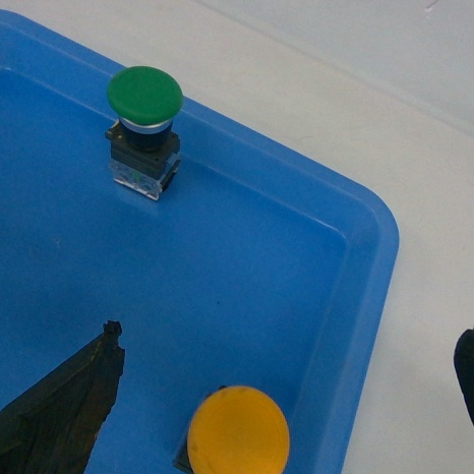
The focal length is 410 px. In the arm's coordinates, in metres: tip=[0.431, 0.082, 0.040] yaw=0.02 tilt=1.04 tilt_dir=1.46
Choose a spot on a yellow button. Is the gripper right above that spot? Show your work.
Yellow button: at (237, 438)
Where the gripper would land: (239, 393)
Offset right in the image: about 0.000 m
Offset up in the image: about -0.016 m
Image right, in the arm's axes = (cos(yaw), sin(yaw)) = (cos(0.02), sin(0.02)) = (1.000, 0.020)
Image up, in the arm's axes = (-sin(yaw), cos(yaw)) = (-0.020, 1.000)
Move = offset right * image right + offset up * image up = 0.000 * (1.000, 0.020) + (-0.016) * (-0.020, 1.000) = (0.000, -0.016) m
New position = tip + move = (0.431, 0.082) + (0.000, -0.016) = (0.431, 0.066) m
Length of the move = sqrt(0.000^2 + (-0.016)^2) = 0.016 m
Lined up (within 0.02 m)? 0.016 < 0.02, so yes
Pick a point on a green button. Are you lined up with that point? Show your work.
Green button: at (144, 96)
Where the gripper would land: (239, 393)
Offset right in the image: about -0.055 m
Offset up in the image: about 0.140 m
Image right, in the arm's axes = (cos(yaw), sin(yaw)) = (cos(0.02), sin(0.02)) = (1.000, 0.020)
Image up, in the arm's axes = (-sin(yaw), cos(yaw)) = (-0.020, 1.000)
Move = offset right * image right + offset up * image up = -0.055 * (1.000, 0.020) + 0.140 * (-0.020, 1.000) = (-0.058, 0.139) m
New position = tip + move = (0.431, 0.082) + (-0.058, 0.139) = (0.373, 0.221) m
Length of the move = sqrt((-0.058)^2 + 0.139^2) = 0.151 m
Lined up (within 0.02 m)? 0.151 >= 0.02, so no
